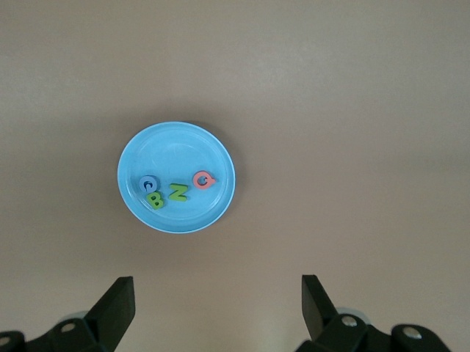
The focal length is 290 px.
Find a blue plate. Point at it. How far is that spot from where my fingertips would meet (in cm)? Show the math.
Where the fingertips would meet: at (217, 280), depth ≈ 16.4 cm
Blue plate: at (167, 153), depth ≈ 48.8 cm
Ahead = object depth - fingertip depth = 48.8 - 16.4 = 32.4 cm
Right of the fingertips ≈ -10.9 cm
Down from the fingertips ≈ -10.0 cm
Distance = √(ahead² + right² + down²) = √(32.4² + (-10.9)² + (-10.0)²) = 35.6 cm
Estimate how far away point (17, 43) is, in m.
0.440
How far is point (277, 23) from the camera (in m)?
0.439
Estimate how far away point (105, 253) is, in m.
0.545
